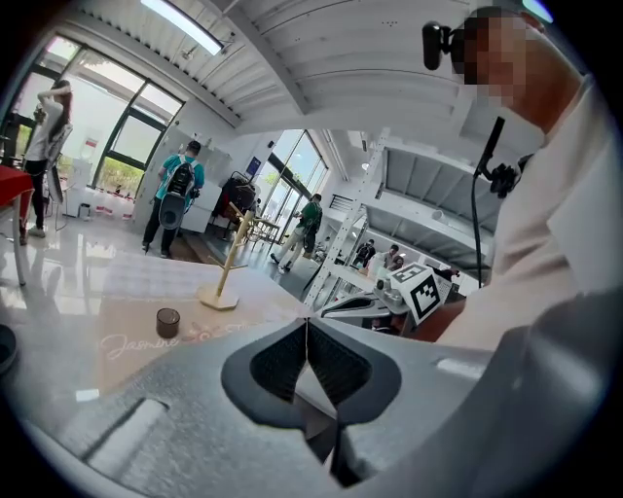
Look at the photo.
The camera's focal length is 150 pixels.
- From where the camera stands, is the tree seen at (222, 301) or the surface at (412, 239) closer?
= tree seen at (222, 301)
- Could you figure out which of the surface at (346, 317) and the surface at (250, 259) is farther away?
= surface at (250, 259)
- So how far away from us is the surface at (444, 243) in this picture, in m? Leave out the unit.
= 0.75
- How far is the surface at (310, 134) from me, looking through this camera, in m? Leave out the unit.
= 4.80
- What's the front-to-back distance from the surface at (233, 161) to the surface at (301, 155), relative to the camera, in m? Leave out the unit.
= 2.06
